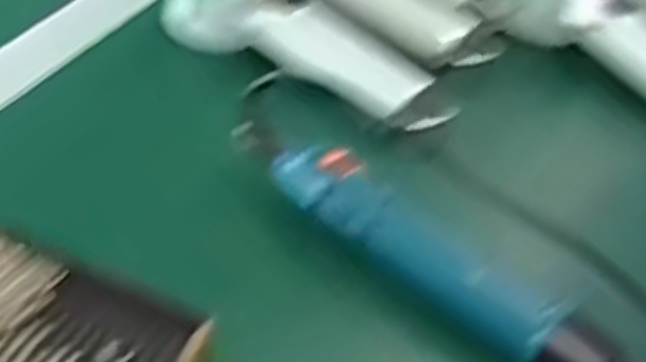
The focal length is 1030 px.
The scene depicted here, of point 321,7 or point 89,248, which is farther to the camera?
point 321,7

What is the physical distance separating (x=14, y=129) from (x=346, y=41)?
0.208 meters

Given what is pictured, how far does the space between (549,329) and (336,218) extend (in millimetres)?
113

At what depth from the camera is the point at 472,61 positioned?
66.8 cm

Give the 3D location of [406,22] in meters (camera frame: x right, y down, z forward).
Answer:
(0.055, -0.105, 0.686)

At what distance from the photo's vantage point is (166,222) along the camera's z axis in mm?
544

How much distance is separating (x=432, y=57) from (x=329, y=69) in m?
0.085

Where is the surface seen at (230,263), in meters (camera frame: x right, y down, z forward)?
(-0.049, 0.044, 0.538)

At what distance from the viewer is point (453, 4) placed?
2.331ft

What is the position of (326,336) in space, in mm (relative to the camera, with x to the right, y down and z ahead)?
(1, 79, 525)

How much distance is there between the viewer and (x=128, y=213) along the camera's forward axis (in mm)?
550

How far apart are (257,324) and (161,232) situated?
7.1cm

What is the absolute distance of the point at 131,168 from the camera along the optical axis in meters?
0.543

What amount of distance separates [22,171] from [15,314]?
139mm

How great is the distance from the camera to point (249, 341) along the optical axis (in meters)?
0.542

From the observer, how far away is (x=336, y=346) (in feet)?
1.720

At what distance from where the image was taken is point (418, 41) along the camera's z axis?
2.234ft

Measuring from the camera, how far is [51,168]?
21.71 inches

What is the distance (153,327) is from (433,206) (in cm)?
14.4
